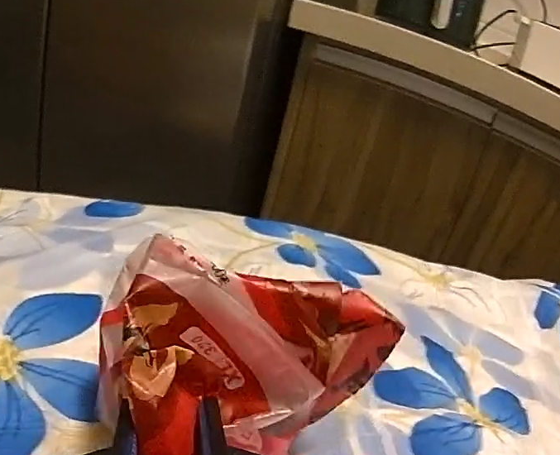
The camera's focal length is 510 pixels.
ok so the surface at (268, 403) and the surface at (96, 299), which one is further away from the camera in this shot The surface at (96, 299).
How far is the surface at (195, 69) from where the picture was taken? 68.7 cm.
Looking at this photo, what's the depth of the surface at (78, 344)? 18.9 cm.
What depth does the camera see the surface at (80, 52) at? 72.4 cm.
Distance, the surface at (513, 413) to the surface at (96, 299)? 22.4 cm.
